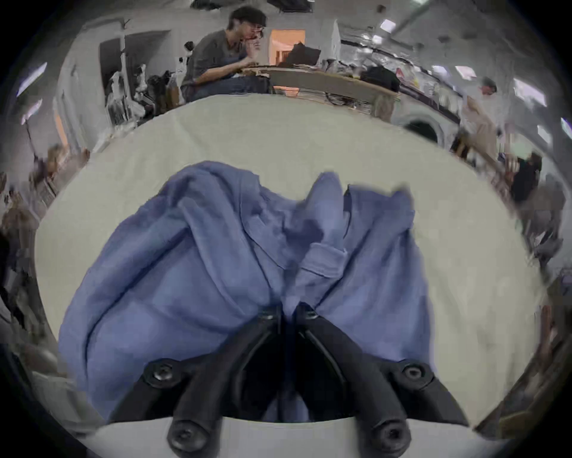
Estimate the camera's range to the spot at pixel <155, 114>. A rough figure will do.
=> The spot at pixel <155, 114> sits about 61 inches away.
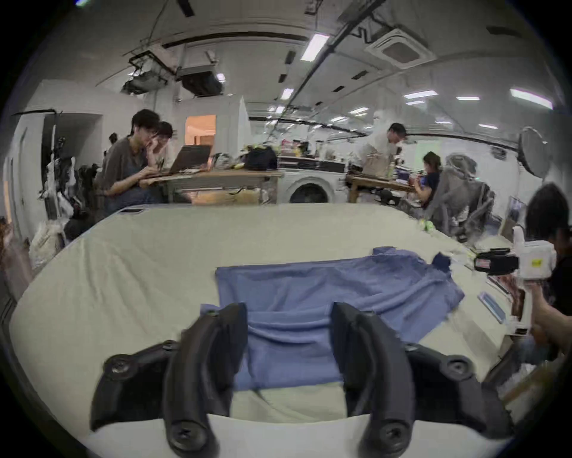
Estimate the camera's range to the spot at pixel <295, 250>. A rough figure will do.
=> The spot at pixel <295, 250> sits about 20 inches away.
